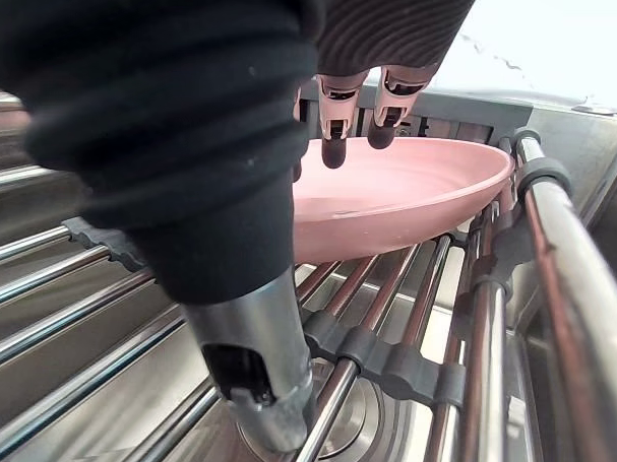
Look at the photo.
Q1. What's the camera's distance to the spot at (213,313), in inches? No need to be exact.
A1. 2 in

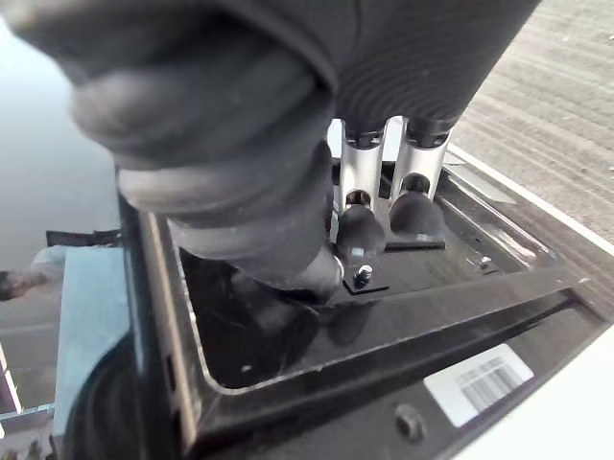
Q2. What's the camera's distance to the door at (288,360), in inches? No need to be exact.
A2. 3 in

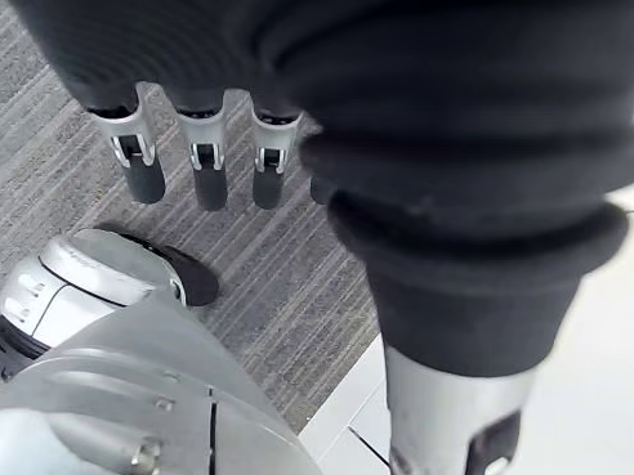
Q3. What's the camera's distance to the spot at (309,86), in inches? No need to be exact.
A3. 3 in

